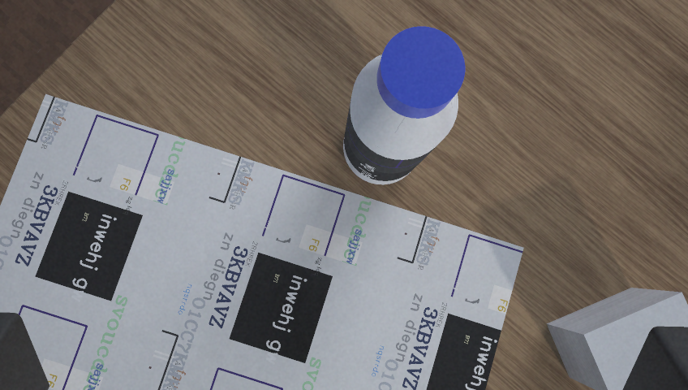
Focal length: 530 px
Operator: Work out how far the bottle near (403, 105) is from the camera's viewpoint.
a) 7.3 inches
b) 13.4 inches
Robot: a) 7.3 inches
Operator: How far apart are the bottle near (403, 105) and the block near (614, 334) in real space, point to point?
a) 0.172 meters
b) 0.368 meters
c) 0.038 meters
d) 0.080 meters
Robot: a) 0.172 meters
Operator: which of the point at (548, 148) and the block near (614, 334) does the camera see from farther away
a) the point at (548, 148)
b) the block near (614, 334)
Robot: a) the point at (548, 148)
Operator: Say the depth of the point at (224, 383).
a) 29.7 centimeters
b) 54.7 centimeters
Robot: a) 29.7 centimeters
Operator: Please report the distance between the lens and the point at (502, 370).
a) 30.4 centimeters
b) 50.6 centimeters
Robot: a) 30.4 centimeters
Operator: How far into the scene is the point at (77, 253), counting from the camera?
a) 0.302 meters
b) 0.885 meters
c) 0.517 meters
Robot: a) 0.302 meters
